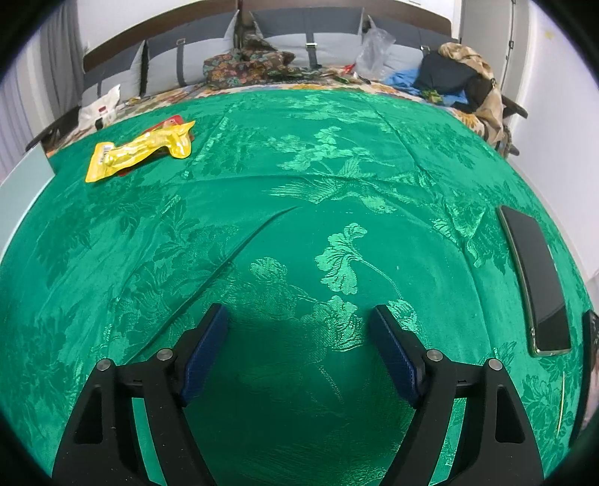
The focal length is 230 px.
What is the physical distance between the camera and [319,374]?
99 mm

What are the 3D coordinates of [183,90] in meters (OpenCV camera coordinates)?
(-0.542, -0.753, 0.822)

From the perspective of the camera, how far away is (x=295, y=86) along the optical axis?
2.272ft

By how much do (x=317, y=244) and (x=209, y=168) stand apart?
14.2cm

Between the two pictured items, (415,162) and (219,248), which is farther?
(415,162)

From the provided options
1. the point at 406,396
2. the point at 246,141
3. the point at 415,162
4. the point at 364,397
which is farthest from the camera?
the point at 246,141

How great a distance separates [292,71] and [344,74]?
0.790ft

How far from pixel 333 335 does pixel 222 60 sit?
1.156 meters

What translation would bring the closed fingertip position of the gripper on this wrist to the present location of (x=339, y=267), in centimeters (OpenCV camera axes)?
(2.4, -2.5, 0.8)

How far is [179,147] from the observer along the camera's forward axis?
22.7cm

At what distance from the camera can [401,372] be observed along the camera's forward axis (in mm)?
70

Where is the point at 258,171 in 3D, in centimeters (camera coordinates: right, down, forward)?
(-3.5, -6.9, 20.2)

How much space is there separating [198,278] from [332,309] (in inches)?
3.22

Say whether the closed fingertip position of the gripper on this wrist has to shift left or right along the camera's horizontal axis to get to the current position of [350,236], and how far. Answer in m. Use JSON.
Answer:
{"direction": "right", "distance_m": 0.035}

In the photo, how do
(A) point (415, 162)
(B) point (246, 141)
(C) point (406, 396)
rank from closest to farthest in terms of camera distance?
(C) point (406, 396) < (A) point (415, 162) < (B) point (246, 141)

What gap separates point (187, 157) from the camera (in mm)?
231

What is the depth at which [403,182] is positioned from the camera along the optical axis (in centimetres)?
19.3

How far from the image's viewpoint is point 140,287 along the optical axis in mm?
128

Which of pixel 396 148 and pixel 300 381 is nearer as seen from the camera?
pixel 300 381

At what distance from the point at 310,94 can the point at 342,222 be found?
1.179 ft

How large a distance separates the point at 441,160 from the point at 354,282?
21.6 centimetres

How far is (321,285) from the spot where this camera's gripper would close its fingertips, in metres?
0.020

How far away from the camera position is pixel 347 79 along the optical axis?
75.3 centimetres

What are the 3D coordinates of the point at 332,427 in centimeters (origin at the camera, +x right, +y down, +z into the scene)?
(1.6, 8.3, 8.2)

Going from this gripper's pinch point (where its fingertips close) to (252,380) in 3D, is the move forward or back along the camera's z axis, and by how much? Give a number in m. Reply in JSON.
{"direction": "back", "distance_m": 0.032}

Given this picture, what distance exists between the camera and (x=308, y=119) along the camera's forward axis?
28.9 centimetres
